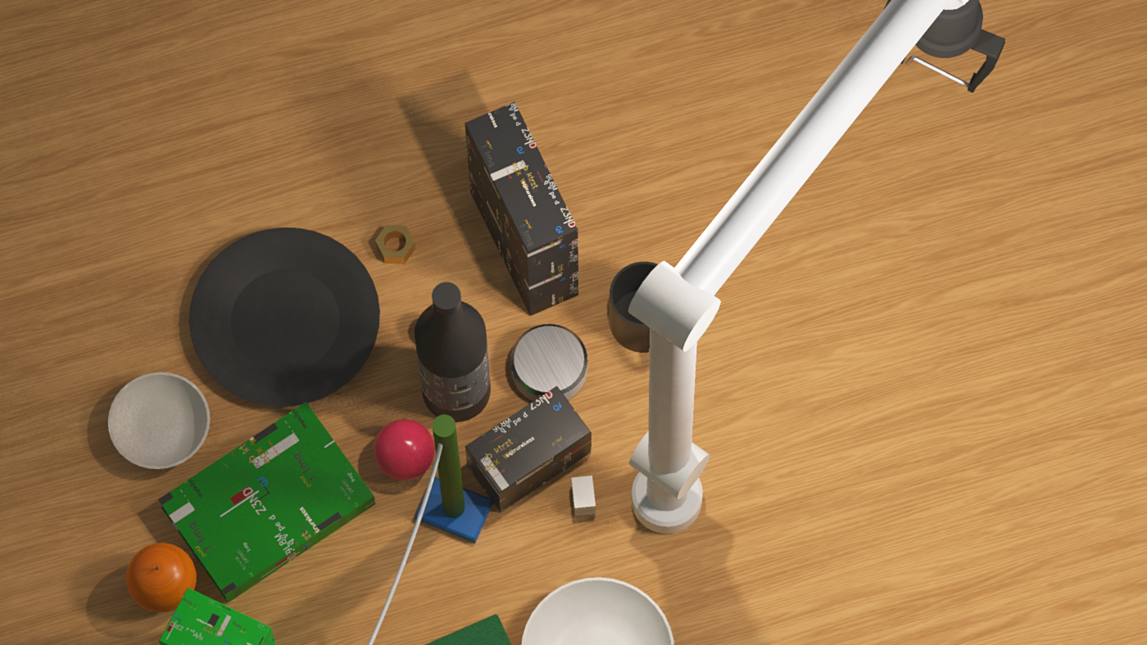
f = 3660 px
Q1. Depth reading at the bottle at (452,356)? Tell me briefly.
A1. Around 3.84 m.

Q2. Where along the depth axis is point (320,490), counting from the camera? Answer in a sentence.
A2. It's roughly 3.97 m from the lens.

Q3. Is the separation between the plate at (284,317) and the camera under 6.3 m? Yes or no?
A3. yes

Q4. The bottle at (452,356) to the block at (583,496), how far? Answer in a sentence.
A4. It's about 0.24 m.

